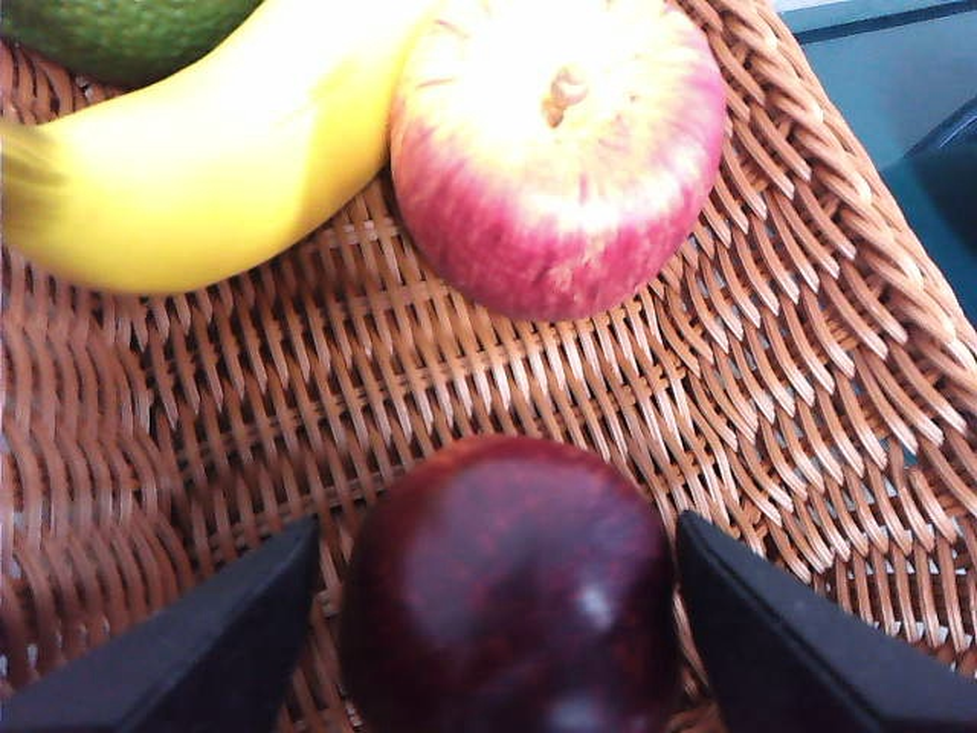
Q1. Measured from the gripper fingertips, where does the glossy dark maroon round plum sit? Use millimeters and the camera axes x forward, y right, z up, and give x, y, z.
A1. -22, 1, -2

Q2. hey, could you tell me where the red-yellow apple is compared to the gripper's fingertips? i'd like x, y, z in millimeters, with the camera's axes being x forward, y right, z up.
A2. 4, 10, 70

